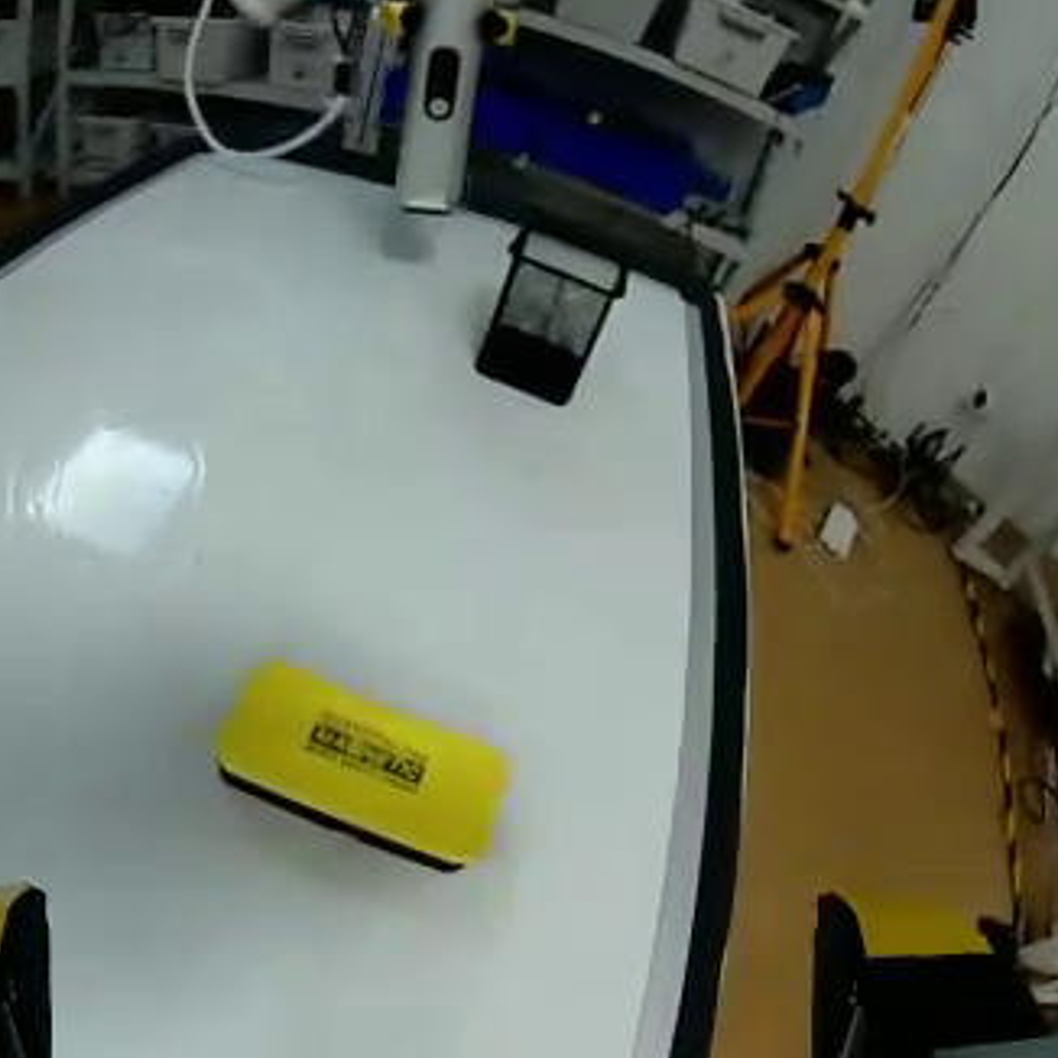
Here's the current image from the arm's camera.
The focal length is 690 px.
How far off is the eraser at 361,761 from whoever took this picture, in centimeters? around 25.7 centimeters
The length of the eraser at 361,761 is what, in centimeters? around 11.2 centimeters
